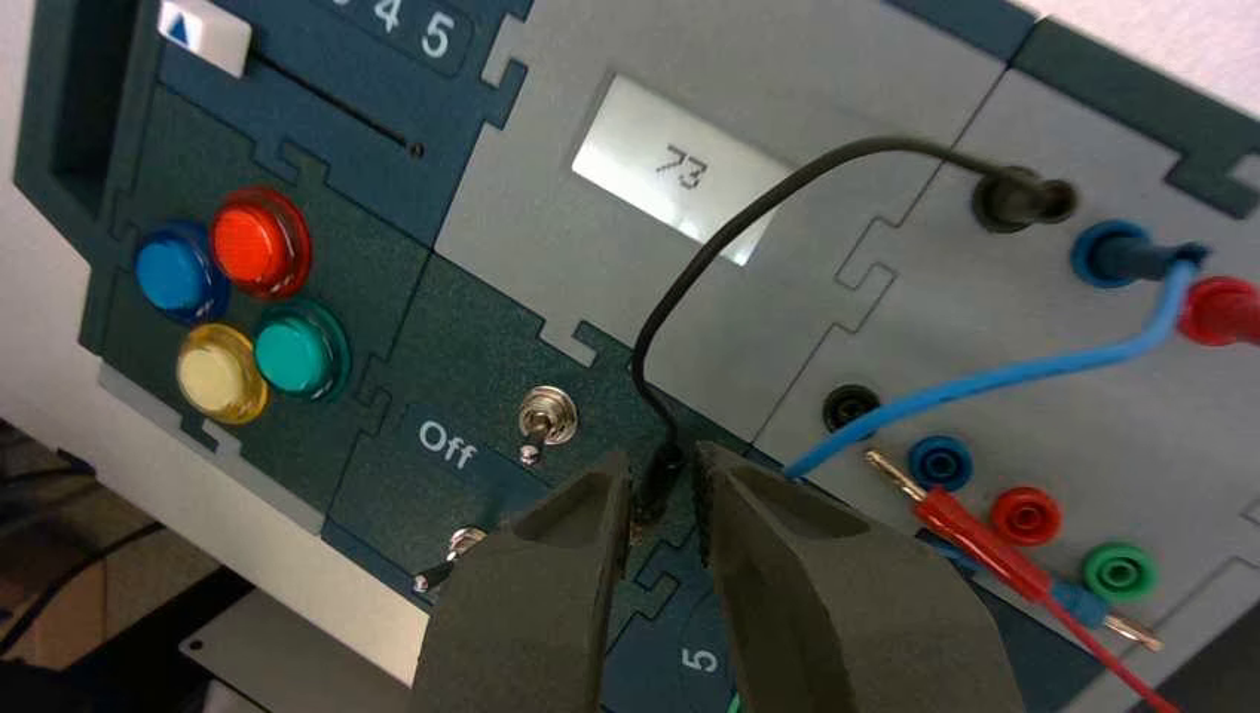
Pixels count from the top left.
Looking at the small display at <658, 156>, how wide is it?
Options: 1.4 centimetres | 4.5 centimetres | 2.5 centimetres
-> 2.5 centimetres
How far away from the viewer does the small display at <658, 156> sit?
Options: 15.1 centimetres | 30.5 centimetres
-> 15.1 centimetres
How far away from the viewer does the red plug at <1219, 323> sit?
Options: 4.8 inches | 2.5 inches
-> 4.8 inches
